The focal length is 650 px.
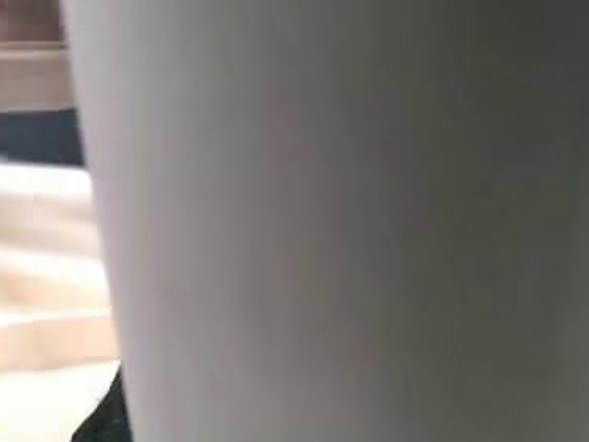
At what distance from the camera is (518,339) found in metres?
0.050

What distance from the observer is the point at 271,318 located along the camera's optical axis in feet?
0.167

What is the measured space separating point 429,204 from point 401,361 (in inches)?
0.50

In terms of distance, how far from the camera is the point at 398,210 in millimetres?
47

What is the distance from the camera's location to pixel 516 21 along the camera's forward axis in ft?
0.143

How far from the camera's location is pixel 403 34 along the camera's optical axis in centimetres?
4.4

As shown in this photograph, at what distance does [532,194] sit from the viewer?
47 millimetres

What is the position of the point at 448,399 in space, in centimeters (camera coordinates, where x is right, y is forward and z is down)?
(1.2, 5.1, 1.4)

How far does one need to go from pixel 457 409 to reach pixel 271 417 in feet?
0.050

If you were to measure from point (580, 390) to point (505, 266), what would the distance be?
14mm

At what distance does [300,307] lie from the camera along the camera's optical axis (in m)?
0.050

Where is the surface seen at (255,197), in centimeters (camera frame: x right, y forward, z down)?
(-0.3, 4.8, -0.2)

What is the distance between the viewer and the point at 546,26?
4.4 centimetres

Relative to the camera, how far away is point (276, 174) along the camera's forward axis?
47 mm

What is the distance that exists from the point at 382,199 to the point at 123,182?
2.2 cm

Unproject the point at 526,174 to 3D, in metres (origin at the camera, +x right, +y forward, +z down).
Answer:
(0.016, 0.046, -0.003)

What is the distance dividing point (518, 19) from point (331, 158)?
15 millimetres
